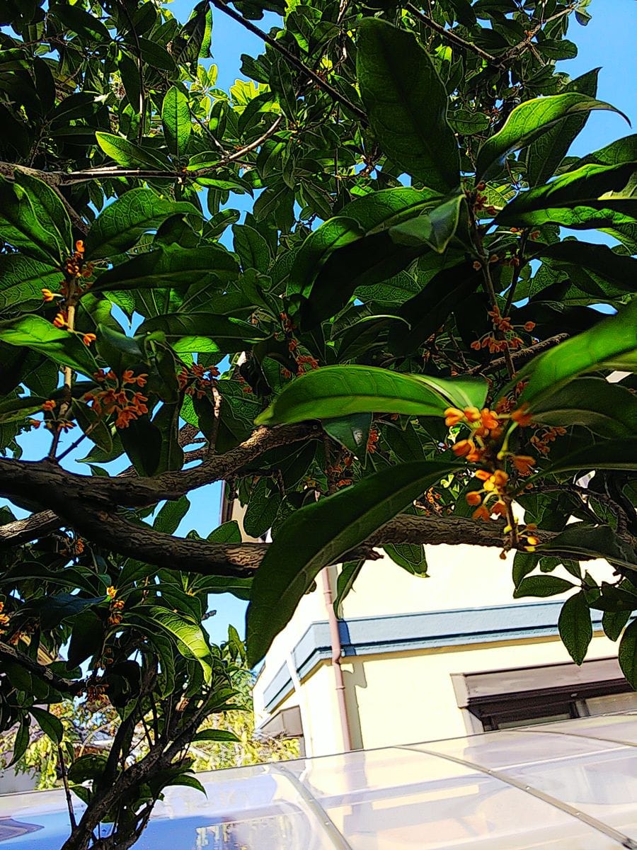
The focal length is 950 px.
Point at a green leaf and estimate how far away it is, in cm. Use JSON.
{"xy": [369, 394], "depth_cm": 40.8}
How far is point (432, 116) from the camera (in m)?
0.430
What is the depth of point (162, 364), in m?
0.449
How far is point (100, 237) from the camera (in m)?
0.449
